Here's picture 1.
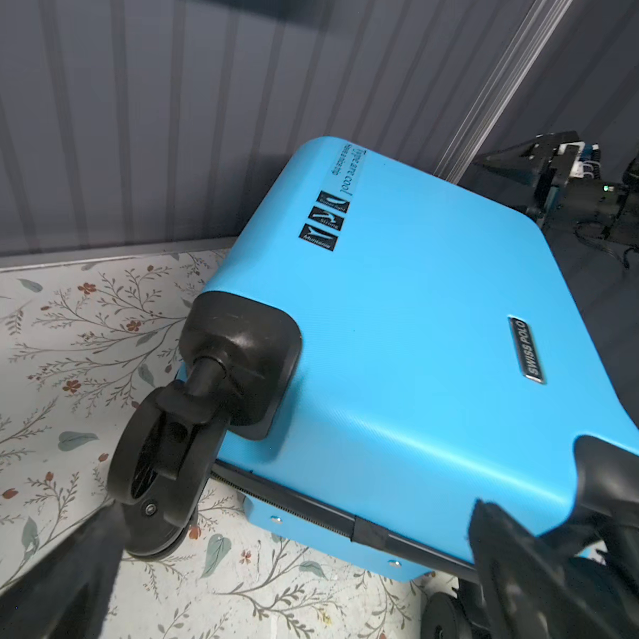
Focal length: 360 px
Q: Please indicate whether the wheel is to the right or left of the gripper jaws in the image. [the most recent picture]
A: right
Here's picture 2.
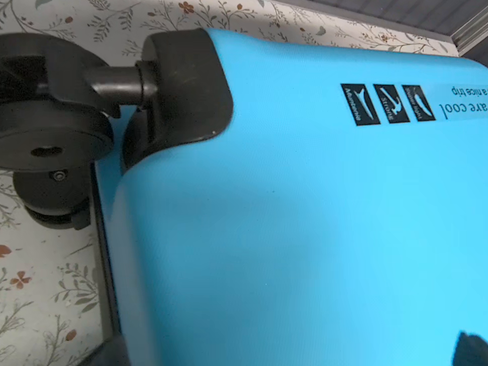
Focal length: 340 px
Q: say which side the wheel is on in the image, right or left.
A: left
